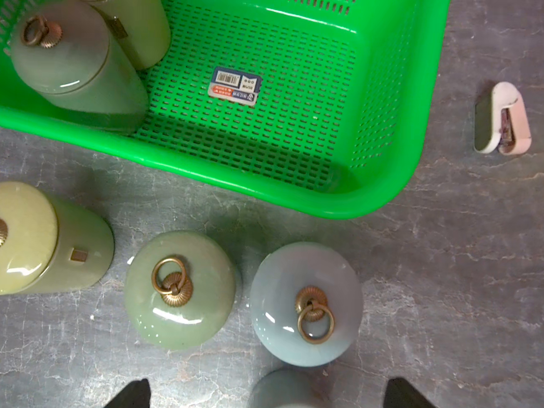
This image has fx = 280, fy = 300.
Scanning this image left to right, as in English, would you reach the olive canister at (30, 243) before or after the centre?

Before

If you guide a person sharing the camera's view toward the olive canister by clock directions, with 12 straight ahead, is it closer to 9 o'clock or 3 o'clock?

9 o'clock

